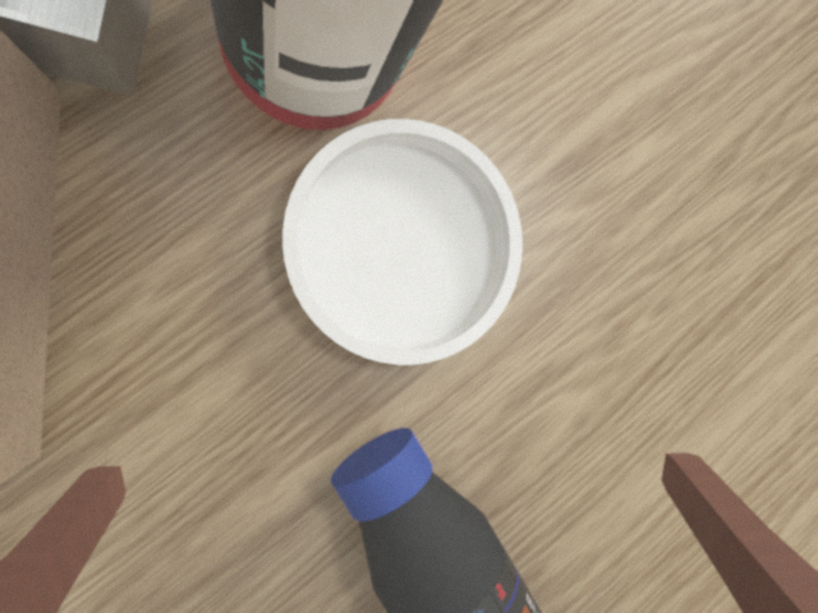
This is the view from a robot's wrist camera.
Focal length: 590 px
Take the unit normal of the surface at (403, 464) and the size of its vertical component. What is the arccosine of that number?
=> about 26°
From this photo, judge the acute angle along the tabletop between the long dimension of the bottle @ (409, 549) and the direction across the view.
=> about 59°
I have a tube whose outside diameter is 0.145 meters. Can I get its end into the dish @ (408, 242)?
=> no
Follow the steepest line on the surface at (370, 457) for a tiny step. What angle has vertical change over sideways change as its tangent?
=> about 90°
